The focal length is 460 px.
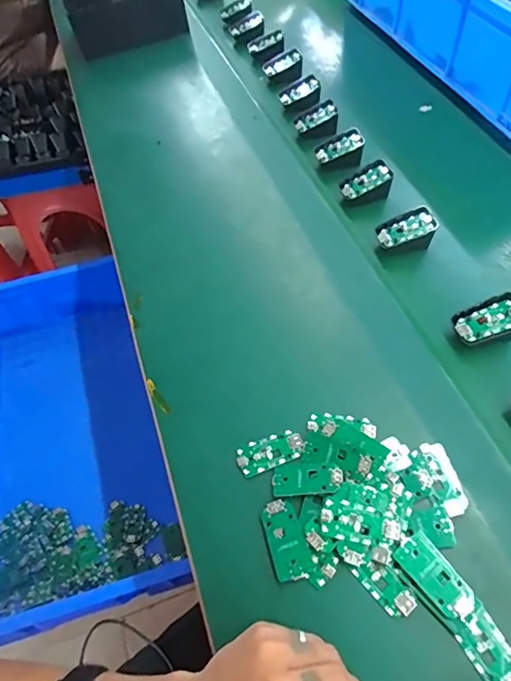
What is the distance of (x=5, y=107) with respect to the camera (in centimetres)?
119.8

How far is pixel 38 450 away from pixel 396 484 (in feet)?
2.421

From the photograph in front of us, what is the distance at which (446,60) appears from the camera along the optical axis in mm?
758

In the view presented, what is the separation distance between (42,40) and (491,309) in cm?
153.0

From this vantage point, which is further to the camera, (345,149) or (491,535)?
(345,149)

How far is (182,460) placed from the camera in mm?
455

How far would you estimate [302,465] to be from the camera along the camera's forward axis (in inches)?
16.96

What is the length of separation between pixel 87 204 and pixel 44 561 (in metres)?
0.909

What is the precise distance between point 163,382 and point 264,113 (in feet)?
1.737

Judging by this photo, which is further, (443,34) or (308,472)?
(443,34)

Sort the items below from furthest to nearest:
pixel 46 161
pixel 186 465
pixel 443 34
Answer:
pixel 46 161
pixel 443 34
pixel 186 465

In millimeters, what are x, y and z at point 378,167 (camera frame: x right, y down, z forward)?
(168, -236, 625)

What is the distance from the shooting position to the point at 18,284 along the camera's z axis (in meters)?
0.949

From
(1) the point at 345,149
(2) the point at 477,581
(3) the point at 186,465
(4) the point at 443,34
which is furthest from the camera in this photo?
(4) the point at 443,34

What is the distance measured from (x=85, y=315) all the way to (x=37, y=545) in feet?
1.646

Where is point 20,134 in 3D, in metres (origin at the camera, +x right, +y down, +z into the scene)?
(-0.566, -0.497, 1.105)

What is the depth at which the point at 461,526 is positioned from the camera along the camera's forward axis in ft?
1.272

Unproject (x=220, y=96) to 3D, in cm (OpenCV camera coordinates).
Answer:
(-6.4, -44.3, 83.2)

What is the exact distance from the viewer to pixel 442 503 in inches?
15.71

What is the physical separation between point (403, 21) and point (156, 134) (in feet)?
1.704

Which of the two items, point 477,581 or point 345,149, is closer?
point 477,581

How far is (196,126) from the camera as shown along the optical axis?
0.778m

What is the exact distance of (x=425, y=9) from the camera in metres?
0.785
